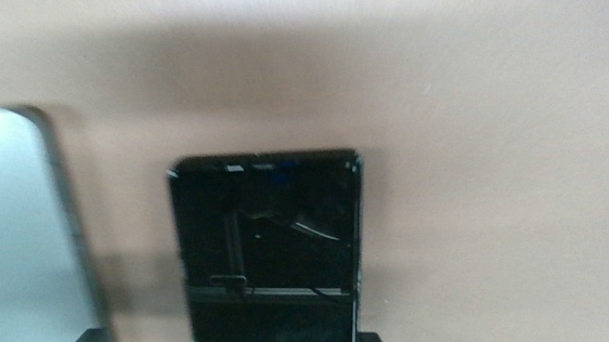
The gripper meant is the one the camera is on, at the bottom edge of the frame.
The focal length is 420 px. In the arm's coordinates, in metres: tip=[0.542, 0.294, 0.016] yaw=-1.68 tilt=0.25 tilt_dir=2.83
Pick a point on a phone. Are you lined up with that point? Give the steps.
Phone: at (268, 285)
Spot straight below the gripper: (237, 339)
Offset right in the image ≈ 0.011 m
Offset up in the image ≈ 0.026 m
Image right, in the arm's axes = (cos(yaw), sin(yaw)) = (cos(-1.68), sin(-1.68)) = (-0.109, -0.994)
Image up, in the arm's axes = (-sin(yaw), cos(yaw)) = (0.994, -0.109)
Move = offset right · image right + offset up · image up = 0.011 · (-0.109, -0.994) + 0.026 · (0.994, -0.109) = (0.025, -0.014) m
Goal = tip + move = (0.542, 0.294) + (0.025, -0.014) = (0.567, 0.280) m
Length of the move = √(0.025² + (-0.014)²) = 0.029 m
Lined up (within 0.02 m)? 0.029 ≥ 0.02, so no
